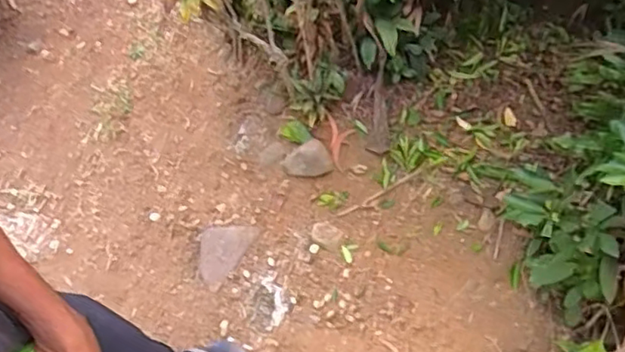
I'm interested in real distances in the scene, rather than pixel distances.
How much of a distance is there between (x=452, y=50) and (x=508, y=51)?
19.3cm

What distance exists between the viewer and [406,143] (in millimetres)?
1565

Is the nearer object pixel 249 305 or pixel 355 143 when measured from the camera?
pixel 249 305

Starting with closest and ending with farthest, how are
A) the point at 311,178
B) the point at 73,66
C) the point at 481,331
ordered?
1. the point at 481,331
2. the point at 311,178
3. the point at 73,66

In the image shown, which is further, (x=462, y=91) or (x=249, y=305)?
(x=462, y=91)

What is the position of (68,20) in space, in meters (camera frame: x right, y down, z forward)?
(-0.749, -0.475, 1.854)

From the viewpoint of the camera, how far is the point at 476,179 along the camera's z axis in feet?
4.967

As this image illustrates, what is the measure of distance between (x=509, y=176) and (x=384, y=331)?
1.612 feet

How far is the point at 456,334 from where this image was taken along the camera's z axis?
4.454 feet

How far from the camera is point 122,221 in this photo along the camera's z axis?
1.541 metres

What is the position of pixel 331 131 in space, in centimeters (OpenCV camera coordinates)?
(4.9, -11.6, 157.1)

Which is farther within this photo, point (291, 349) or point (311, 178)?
point (311, 178)

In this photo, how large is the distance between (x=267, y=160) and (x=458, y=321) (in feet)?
2.042

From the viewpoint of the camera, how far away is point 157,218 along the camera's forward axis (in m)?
1.548

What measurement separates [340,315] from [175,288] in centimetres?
40.3

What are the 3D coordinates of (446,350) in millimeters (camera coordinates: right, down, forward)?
(298, 387, 1346)

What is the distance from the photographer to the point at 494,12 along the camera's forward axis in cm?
172.0

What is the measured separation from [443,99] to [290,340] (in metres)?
0.745

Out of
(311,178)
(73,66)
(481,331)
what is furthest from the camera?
(73,66)

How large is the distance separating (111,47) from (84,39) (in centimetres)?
9.0

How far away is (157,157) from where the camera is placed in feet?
5.360

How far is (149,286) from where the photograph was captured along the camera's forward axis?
1.469m

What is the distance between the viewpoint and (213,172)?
160.3 cm
